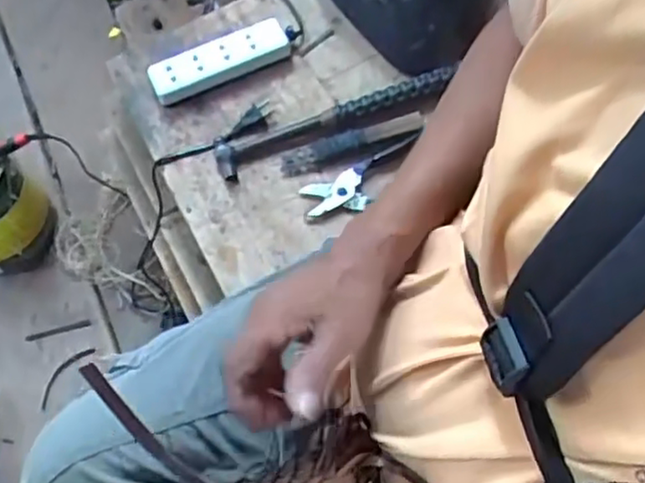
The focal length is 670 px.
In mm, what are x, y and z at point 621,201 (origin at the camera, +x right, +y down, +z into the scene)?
(113, -15, 256)

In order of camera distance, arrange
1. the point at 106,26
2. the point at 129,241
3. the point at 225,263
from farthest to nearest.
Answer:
the point at 106,26
the point at 129,241
the point at 225,263

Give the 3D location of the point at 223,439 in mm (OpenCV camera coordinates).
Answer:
(-76, 152, 522)

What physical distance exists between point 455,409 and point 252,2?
640 mm

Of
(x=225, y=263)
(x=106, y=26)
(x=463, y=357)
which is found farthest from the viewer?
(x=106, y=26)

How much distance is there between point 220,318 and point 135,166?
355 millimetres

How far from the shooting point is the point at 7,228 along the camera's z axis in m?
0.960

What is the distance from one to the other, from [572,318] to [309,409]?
0.153 metres

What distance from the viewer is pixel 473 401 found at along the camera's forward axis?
35.6 cm

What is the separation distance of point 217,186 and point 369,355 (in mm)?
367

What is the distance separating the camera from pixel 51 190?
111.5cm

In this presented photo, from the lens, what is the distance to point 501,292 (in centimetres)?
33.3

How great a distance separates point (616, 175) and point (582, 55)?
0.061 meters

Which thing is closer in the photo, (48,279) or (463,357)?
(463,357)

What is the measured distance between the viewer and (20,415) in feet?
3.087

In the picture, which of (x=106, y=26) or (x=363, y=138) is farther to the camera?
(x=106, y=26)

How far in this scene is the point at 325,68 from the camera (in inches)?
31.40

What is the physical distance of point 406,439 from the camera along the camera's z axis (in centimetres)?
38.7

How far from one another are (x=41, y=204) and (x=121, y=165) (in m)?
0.185

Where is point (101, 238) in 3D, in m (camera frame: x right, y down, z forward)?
(-0.347, -0.005, 1.043)

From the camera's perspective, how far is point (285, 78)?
78.9 centimetres

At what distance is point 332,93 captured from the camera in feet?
2.592

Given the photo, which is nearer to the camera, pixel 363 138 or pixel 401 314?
pixel 401 314
